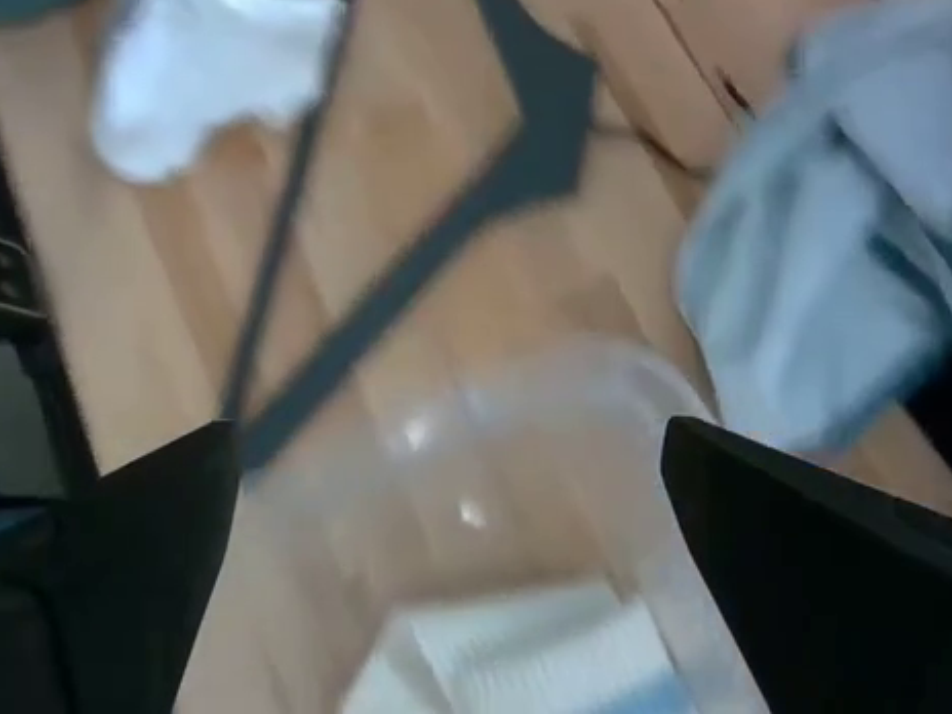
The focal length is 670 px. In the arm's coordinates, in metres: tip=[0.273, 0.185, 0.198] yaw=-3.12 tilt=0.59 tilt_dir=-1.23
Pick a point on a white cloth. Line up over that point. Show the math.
White cloth: at (218, 48)
Spot straight below the gripper: (522, 475)
Gap right in the image: about -0.145 m
Gap up in the image: about 0.213 m
Image right, in the arm's axes = (cos(yaw), sin(yaw)) = (cos(-3.12), sin(-3.12)) = (-1.000, -0.022)
Image up, in the arm's axes = (-sin(yaw), cos(yaw)) = (0.022, -1.000)
Move = gap right * image right + gap up * image up = -0.145 * (-1.000, -0.022) + 0.213 * (0.022, -1.000) = (0.150, -0.210) m
Goal = tip + move = (0.273, 0.185) + (0.150, -0.210) = (0.423, -0.025) m
Distance to move = sqrt(0.150^2 + (-0.210)^2) = 0.258 m
Lined up before moving (within 0.02 m)? 0.258 >= 0.02, so no
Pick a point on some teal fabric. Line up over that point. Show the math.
Teal fabric: at (5, 7)
Spot straight below the gripper: (522, 475)
Gap right in the image: about -0.288 m
Gap up in the image: about 0.267 m
Image right, in the arm's axes = (cos(yaw), sin(yaw)) = (cos(-3.12), sin(-3.12)) = (-1.000, -0.022)
Image up, in the arm's axes = (-sin(yaw), cos(yaw)) = (0.022, -1.000)
Move = gap right * image right + gap up * image up = -0.288 * (-1.000, -0.022) + 0.267 * (0.022, -1.000) = (0.294, -0.261) m
Goal = tip + move = (0.273, 0.185) + (0.294, -0.261) = (0.567, -0.076) m
Distance to move = sqrt(0.294^2 + (-0.261)^2) = 0.393 m
Lined up before moving (within 0.02 m)? 0.393 >= 0.02, so no
